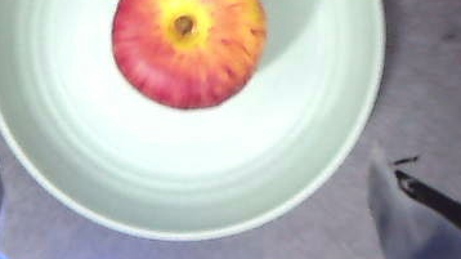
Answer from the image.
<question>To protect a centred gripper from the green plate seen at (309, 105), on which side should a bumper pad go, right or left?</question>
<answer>right</answer>
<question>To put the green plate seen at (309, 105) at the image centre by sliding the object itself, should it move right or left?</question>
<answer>left</answer>
